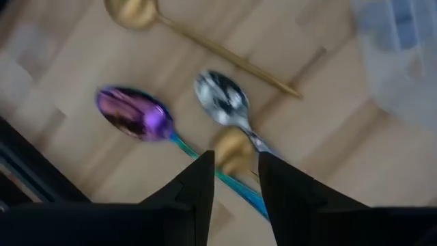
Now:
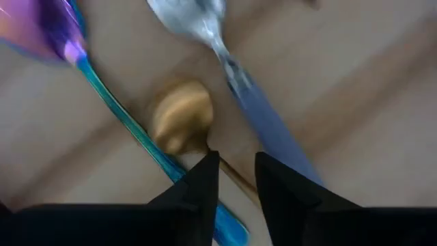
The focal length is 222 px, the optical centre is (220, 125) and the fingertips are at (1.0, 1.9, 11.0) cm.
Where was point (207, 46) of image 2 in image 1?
[241, 128]
